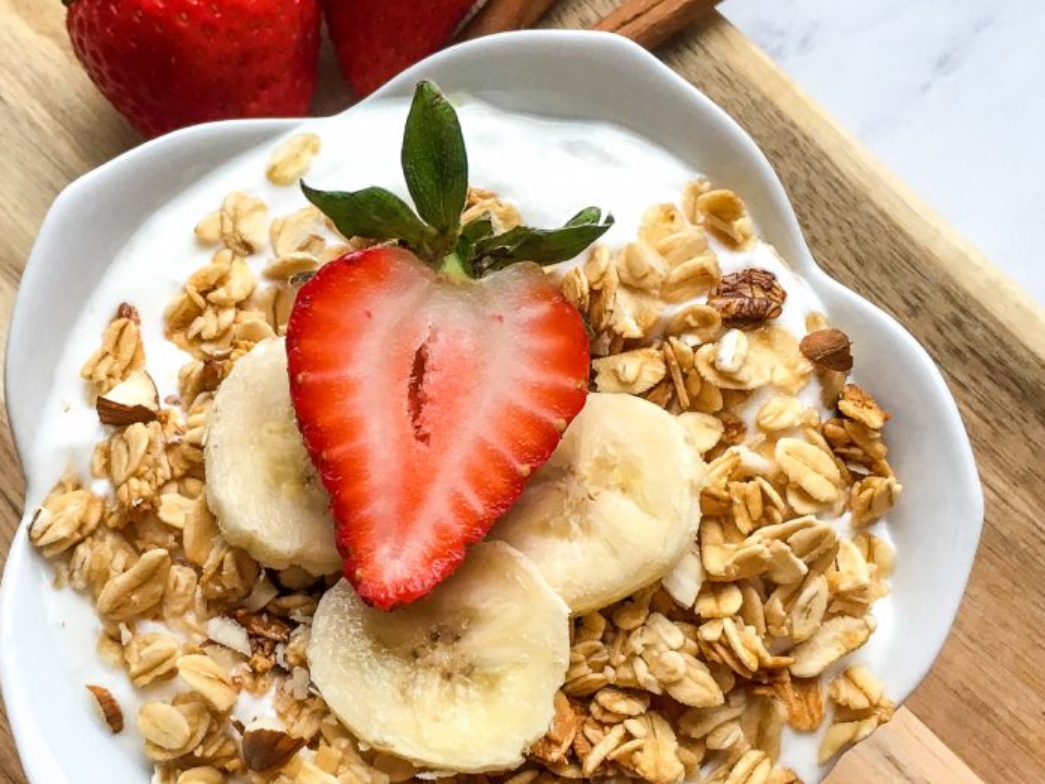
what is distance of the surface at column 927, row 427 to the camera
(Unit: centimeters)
Approximately 30.6 cm
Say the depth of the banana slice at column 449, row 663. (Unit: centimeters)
Approximately 29.4 cm
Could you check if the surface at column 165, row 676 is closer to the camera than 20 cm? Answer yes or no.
No
